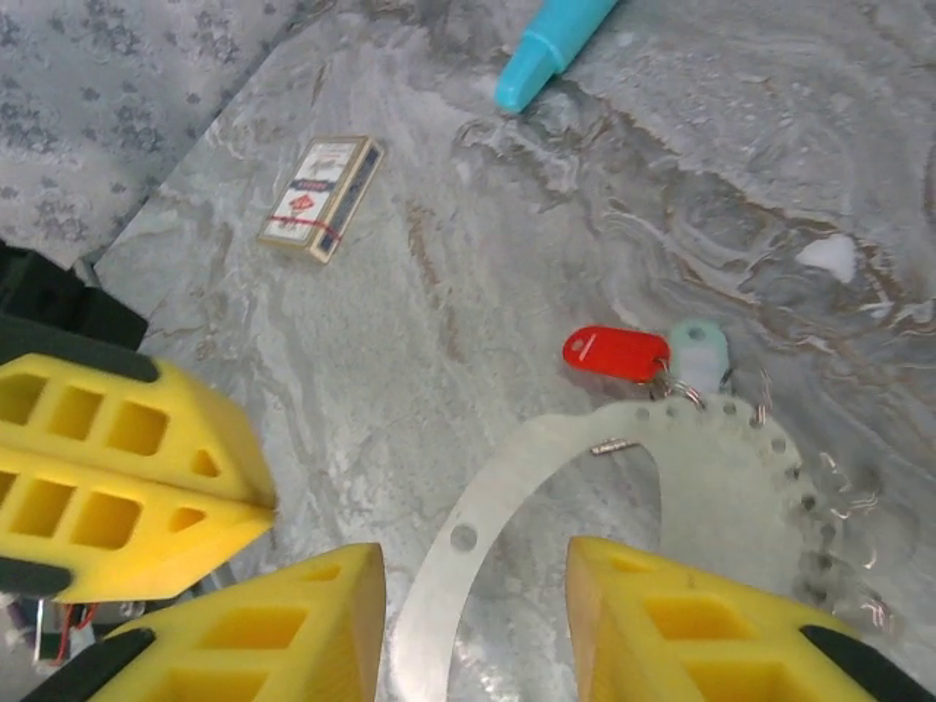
To get to the red tag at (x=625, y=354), does the teal tube need to travel up or down in the frame?

down

Is the gripper currently left of the teal tube? (yes/no)

yes

Will moving the gripper forward by 30 centimetres undershoot the red tag at the fingertips? (yes/no)

no

In the camera image, which side of the red tag is the gripper on: left or right?

left

